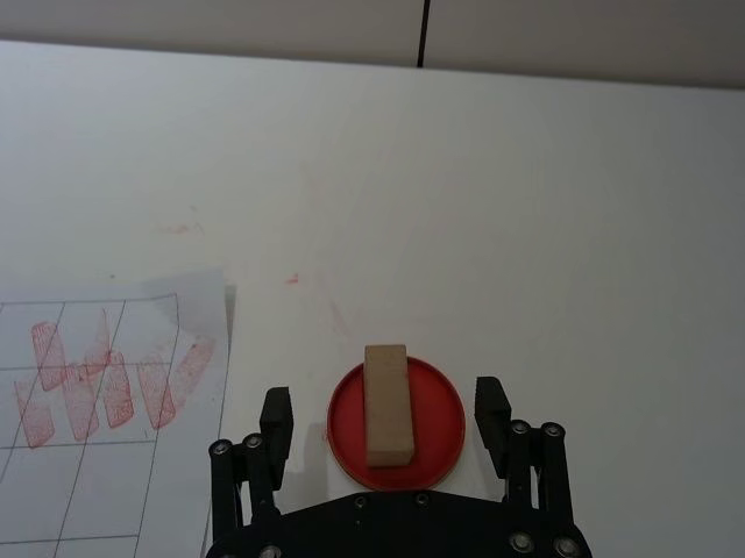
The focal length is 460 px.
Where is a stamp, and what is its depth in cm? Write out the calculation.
Location: (389, 403)
Edge pixels: (386, 344), (391, 466)
Size in the image = sqrt((391 - 386)**2 + (466 - 344)**2) = 122 px
Actual size ~ 5.5 cm
Distance = focal length * actual size / size in the image = 460 * 5.5 / 122 = 20.7 cm
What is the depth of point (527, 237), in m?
0.293
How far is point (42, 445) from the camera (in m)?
0.214
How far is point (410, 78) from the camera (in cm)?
37.2
